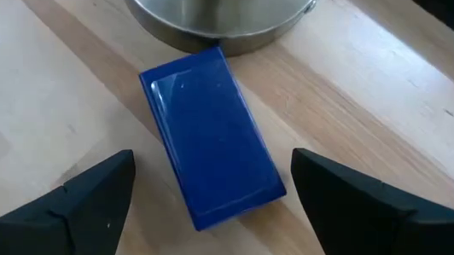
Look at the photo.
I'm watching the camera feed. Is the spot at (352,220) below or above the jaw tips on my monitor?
below
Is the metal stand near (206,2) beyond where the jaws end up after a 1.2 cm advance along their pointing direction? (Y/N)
Y
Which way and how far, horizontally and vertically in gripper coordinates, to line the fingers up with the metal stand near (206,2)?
left 0.5 cm and up 5.7 cm
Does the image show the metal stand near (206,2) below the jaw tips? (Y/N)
N
